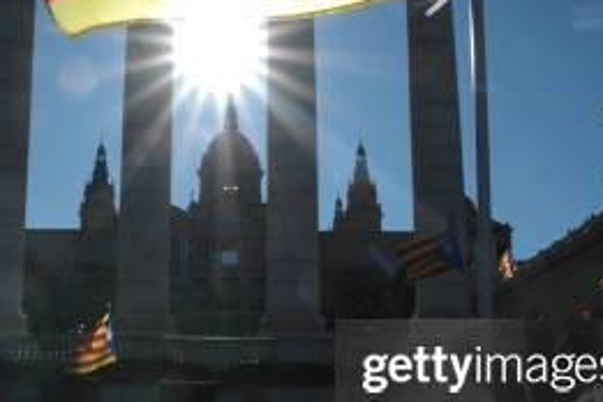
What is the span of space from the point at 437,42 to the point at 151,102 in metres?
9.59

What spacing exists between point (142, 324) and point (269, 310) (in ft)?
13.7

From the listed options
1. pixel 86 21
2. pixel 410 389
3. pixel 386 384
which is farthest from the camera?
pixel 410 389

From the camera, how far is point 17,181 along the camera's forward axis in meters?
33.1

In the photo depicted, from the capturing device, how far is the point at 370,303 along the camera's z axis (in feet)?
231

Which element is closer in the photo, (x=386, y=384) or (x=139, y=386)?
(x=386, y=384)

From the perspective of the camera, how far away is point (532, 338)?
16.2 m

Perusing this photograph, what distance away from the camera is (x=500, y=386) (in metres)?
14.0

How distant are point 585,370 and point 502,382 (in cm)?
345

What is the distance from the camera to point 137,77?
32299mm

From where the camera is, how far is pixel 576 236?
6455cm

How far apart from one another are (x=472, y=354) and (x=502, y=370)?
59 centimetres

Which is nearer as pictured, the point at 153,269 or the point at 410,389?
the point at 410,389

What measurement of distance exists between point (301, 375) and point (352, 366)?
444 centimetres

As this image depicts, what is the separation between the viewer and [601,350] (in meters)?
11.3

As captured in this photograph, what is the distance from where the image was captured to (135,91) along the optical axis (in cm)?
3209

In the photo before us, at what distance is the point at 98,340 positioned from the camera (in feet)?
65.6

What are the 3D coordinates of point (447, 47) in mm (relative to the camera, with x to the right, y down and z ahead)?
(4746, -5049, 33121)

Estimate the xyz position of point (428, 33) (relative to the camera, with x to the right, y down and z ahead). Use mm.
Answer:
(4110, -5469, 32853)

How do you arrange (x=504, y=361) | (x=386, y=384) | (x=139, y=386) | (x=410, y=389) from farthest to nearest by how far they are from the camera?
(x=139, y=386), (x=410, y=389), (x=386, y=384), (x=504, y=361)

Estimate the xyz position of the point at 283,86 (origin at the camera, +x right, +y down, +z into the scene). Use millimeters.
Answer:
(-630, -3719, 32186)

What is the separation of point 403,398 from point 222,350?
445 inches

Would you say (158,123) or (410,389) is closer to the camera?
(410,389)
